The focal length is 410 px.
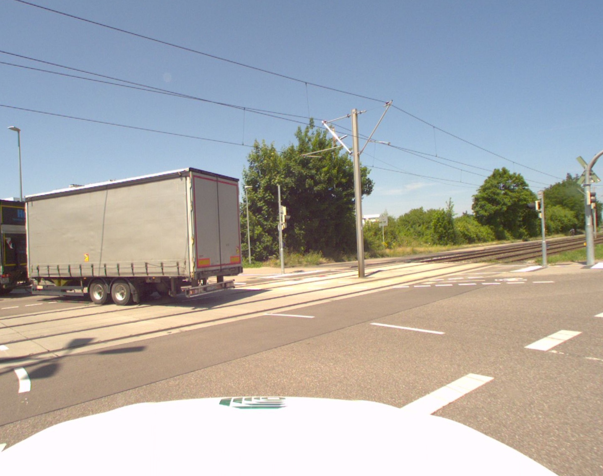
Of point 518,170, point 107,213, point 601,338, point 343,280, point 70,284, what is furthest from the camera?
point 518,170

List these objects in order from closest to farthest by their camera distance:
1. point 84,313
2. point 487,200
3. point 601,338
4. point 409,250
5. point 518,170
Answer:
point 601,338, point 84,313, point 409,250, point 487,200, point 518,170

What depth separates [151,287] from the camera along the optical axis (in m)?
11.9

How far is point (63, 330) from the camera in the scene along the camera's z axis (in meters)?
8.16

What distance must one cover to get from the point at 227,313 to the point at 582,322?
6881 millimetres

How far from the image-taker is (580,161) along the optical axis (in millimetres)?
19791

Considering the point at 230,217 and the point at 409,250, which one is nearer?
the point at 230,217

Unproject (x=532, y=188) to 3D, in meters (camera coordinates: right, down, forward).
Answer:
(40.72, -8.84, 80.00)

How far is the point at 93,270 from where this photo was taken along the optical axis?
11885mm

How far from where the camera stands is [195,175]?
1044cm

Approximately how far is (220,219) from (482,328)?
6.89 m

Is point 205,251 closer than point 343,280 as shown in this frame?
Yes

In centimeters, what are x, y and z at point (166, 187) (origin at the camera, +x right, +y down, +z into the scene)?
(-376, -138, 1080)

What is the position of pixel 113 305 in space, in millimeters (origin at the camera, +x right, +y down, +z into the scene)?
(-5709, 2008, 11537)

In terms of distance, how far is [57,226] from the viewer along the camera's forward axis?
12.6 meters

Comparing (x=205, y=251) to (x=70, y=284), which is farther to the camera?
(x=70, y=284)

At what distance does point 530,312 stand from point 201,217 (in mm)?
7451

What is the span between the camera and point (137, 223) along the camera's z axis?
1117cm

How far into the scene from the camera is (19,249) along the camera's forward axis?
1414 centimetres

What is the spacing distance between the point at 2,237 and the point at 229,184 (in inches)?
372

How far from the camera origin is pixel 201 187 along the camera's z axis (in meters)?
10.2

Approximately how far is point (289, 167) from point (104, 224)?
1848cm

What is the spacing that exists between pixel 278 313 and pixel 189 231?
320 cm
